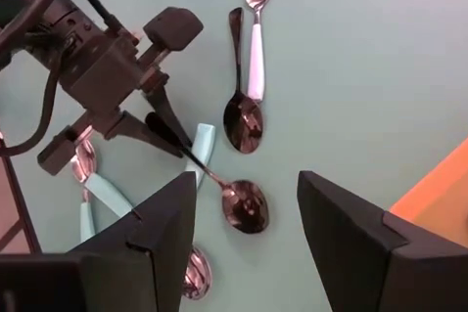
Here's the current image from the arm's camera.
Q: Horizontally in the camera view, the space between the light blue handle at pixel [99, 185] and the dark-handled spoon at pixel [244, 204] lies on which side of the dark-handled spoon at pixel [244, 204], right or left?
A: left
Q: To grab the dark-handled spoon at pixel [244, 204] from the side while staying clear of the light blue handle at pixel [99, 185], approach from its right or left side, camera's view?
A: right
